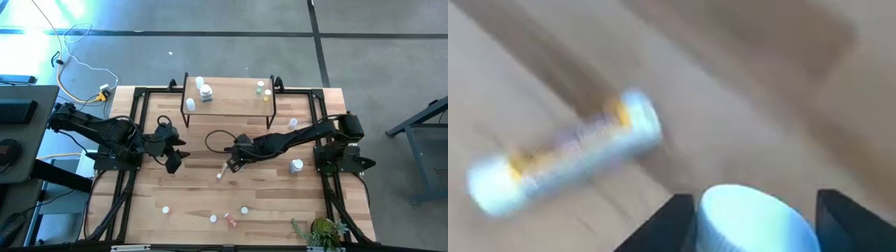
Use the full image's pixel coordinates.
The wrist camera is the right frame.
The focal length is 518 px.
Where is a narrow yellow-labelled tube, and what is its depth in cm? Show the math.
Position in the image: (566, 153)
Opposite edges: (472, 198), (655, 111)
Apparent size = sqrt((655 - 472)^2 + (198 - 111)^2) = 203 px
Physical size: about 7.4 cm
Depth = focal length * physical size / apparent size = 518 * 7.4 / 203 = 18.9 cm
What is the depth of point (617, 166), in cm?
19.3
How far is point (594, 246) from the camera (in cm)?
19.4
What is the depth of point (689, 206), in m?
0.098
